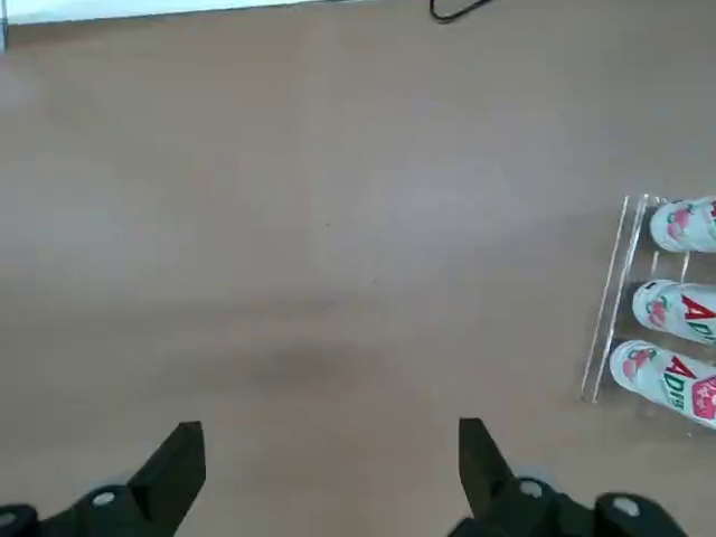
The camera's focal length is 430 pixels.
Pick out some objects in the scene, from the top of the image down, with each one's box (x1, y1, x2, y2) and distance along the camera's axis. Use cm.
black cable: [430, 0, 493, 23]; 57.9 cm
white bottle: [650, 196, 716, 253]; 53.9 cm
white bottle: [632, 280, 716, 345]; 50.6 cm
white bottle: [610, 340, 716, 428]; 47.9 cm

